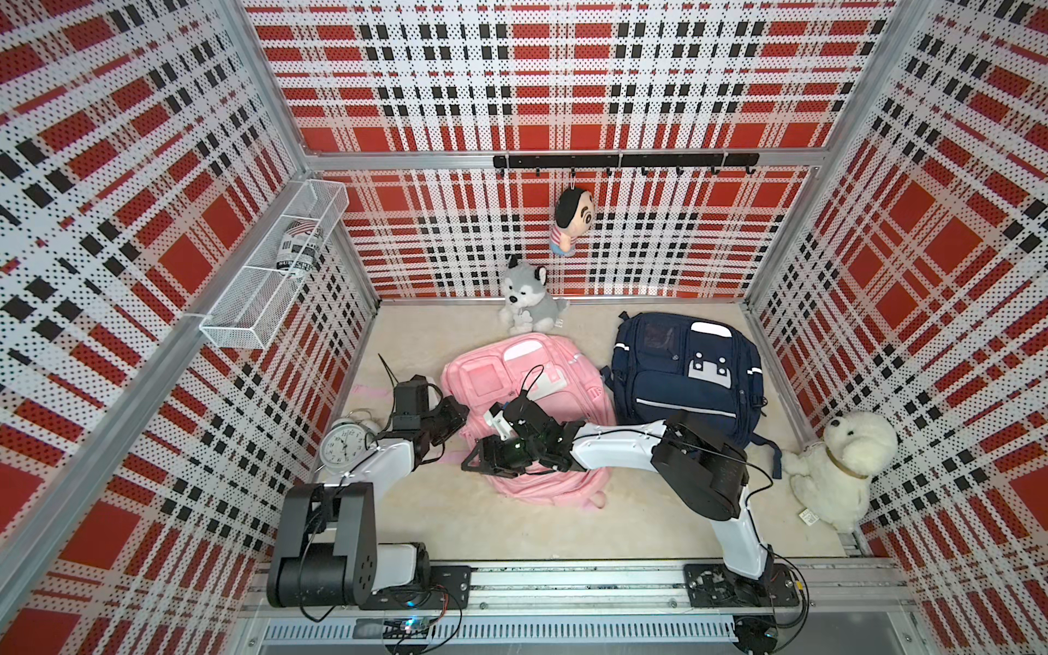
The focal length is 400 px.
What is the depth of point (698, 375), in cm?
101.3
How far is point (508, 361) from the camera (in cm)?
101.3
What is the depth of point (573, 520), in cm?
82.8
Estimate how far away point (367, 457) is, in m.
0.554
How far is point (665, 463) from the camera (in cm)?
50.4
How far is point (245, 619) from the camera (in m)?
0.724
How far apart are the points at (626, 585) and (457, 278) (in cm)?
91.9
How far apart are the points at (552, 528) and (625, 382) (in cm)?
38.2
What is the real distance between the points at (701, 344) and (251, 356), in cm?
103.0
